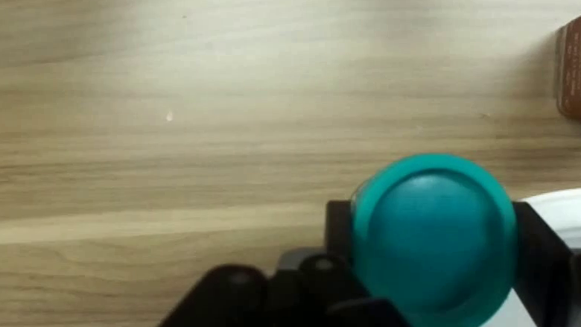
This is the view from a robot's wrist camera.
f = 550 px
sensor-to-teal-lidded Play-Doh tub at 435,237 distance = 15.4 centimetres.
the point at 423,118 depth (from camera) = 25.0 centimetres.
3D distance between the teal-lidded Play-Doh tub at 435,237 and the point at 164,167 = 15.4 centimetres.
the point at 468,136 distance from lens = 24.7 centimetres.
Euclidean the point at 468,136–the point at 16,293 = 23.3 centimetres.
